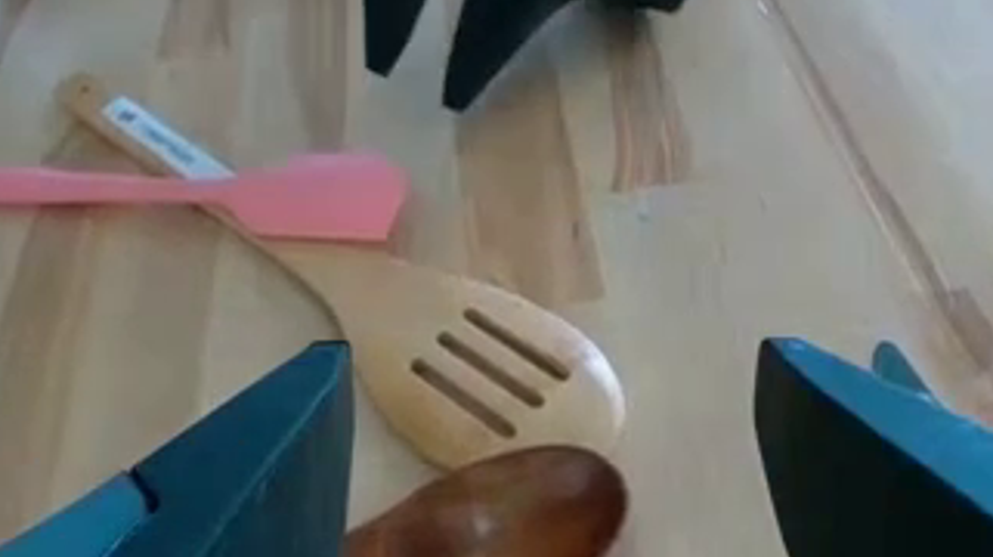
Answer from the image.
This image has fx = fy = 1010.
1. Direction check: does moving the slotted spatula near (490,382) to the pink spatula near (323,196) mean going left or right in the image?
Left
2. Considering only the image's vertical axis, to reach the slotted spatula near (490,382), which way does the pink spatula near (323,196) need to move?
Down
